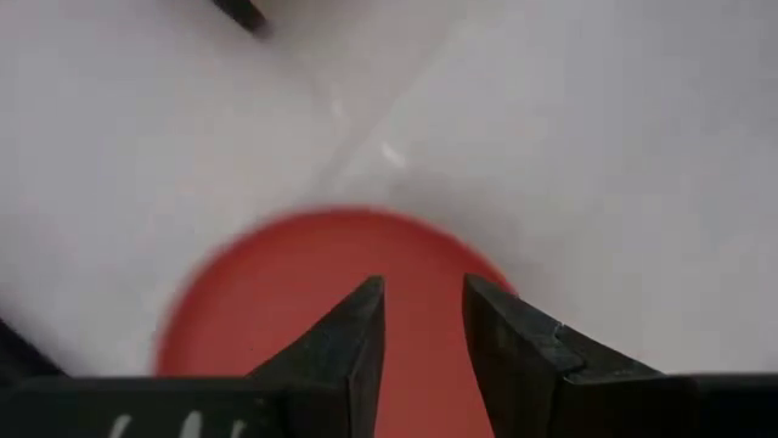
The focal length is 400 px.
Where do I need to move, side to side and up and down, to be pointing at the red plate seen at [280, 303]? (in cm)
That's 7.5 centimeters to the left and 6.5 centimeters down.
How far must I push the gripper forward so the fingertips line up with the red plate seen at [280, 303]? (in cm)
9.9 centimeters more.
